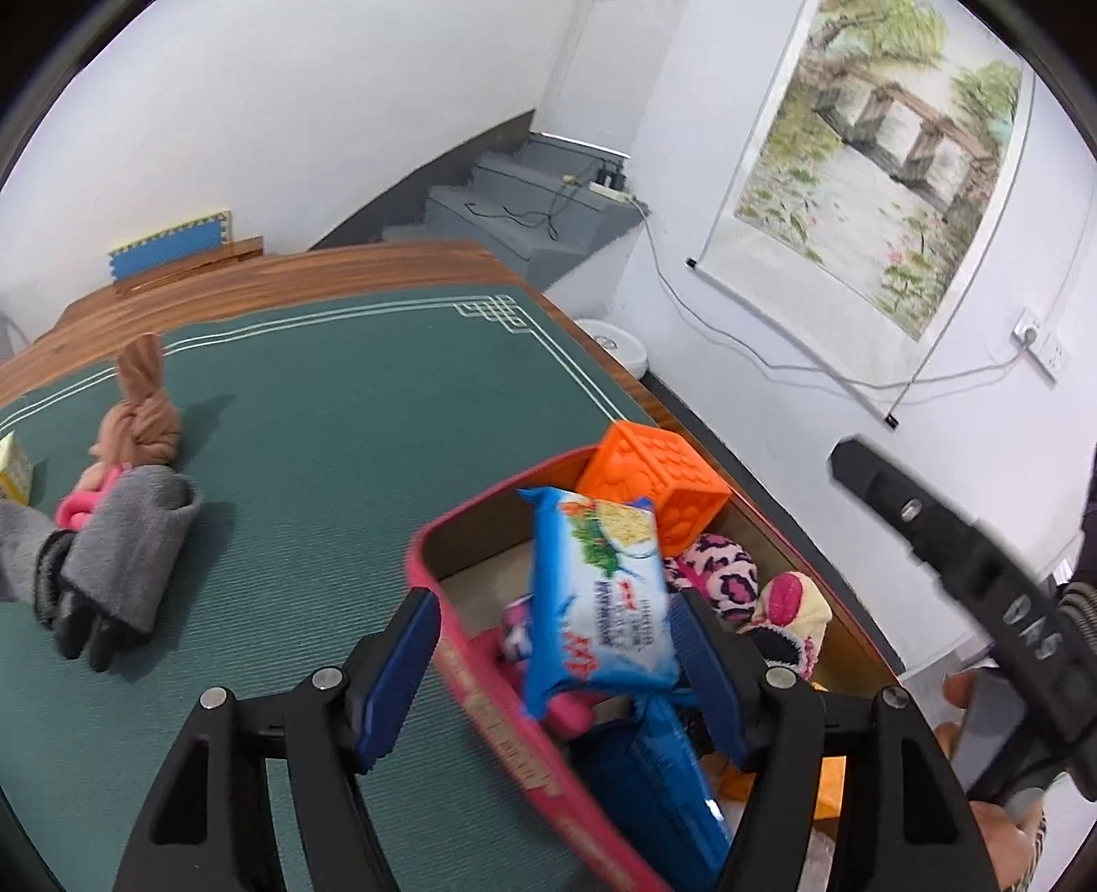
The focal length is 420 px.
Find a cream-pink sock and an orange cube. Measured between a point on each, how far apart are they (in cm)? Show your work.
Cream-pink sock: pixel (789, 604), depth ≈ 17.6 cm
Orange cube: pixel (659, 488), depth ≈ 19.0 cm
Difference across the image ≈ 8.7 cm
Depth difference = 19.0 - 17.6 = 1.4 cm
Straight-line distance = sqrt(difference across the image^2 + depth difference^2) = sqrt(8.7^2 + 1.4^2) = 8.8 cm
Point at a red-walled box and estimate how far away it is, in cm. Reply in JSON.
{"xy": [474, 680], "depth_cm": 13.7}
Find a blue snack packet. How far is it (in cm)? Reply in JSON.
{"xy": [604, 604], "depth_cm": 12.9}
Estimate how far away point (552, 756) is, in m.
0.115
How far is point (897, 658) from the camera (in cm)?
90.8
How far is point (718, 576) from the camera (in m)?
0.207
